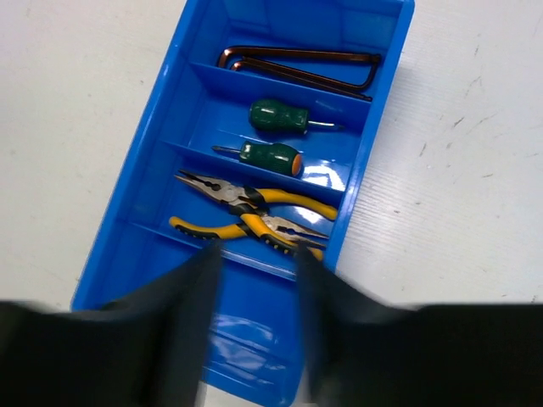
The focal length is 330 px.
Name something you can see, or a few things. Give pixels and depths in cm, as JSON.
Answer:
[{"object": "bright blue tray", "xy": [355, 173], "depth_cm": 25.4}]

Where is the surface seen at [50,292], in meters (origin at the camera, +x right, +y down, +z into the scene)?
(-0.252, 0.096, 0.374)

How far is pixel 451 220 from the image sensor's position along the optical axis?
317 mm

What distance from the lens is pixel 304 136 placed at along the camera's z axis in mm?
348

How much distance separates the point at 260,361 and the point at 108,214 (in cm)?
19.2

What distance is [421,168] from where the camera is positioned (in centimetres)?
32.8

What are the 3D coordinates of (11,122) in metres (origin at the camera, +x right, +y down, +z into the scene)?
(-0.331, -0.110, 0.418)

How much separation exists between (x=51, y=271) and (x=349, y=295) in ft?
1.325

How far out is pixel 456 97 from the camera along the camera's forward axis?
0.333 metres

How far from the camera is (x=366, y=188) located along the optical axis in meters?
0.334

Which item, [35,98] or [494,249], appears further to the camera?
[35,98]

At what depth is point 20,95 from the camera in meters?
0.422

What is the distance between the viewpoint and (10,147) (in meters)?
0.413

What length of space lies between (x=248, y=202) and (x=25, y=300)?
28.9 centimetres

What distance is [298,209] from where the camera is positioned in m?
0.336

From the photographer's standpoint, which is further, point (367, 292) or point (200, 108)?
point (200, 108)

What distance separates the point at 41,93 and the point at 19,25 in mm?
110

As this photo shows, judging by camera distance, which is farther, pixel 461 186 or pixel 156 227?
pixel 156 227
